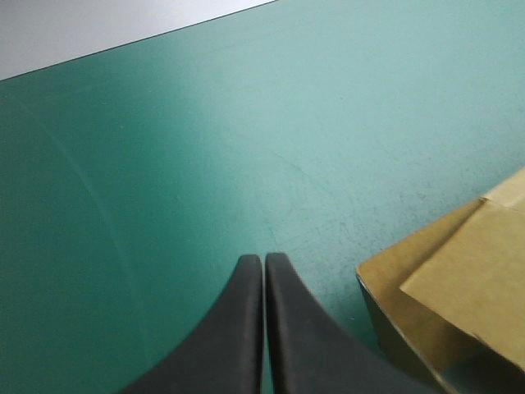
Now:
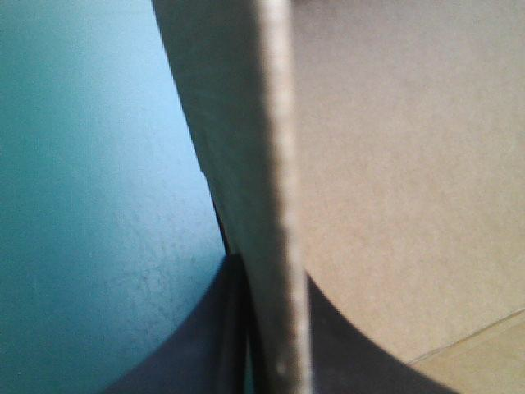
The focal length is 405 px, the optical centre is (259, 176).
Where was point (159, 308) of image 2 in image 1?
[370, 236]
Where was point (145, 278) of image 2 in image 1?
[356, 216]
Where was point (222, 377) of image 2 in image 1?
on the gripper
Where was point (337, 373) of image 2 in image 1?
on the gripper
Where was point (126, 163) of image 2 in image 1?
[325, 136]
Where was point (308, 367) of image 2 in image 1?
on the gripper
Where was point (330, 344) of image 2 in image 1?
on the gripper
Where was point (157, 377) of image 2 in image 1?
on the gripper
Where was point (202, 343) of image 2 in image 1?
on the gripper
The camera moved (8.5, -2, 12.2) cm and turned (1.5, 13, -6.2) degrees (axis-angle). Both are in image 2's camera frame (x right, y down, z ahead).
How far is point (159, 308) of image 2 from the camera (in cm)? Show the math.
In image 1: (370, 236)
Lens distortion: small
With the camera's turn undone = (370, 236) rotated by (-1.5, -13, 6.2) degrees = (268, 251)
Parallax in x = 268 − 159 = 109 px
Pixels from centre = 268 − 259 = 9 px
Depth = (focal length × move right − pixels from centre × move ahead) ÷ parallax = (405 × 8.5 − 9 × 12.2) ÷ 109 = (3442.5 − 109.8) ÷ 109 = 3332.7 ÷ 109 = 30.6 cm
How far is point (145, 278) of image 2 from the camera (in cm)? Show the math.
In image 1: (356, 216)
Lens distortion: small
With the camera's turn undone = (356, 216) rotated by (-1.5, -13, 6.2) degrees = (257, 231)
Parallax in x = 257 − 145 = 112 px
Pixels from centre = 257 − 259 = -2 px
Depth = (focal length × move right − pixels from centre × move ahead) ÷ parallax = (405 × 8.5 − (-2) × 12.2) ÷ 112 = (3442.5 − (-24.4)) ÷ 112 = 3466.9 ÷ 112 = 31.0 cm
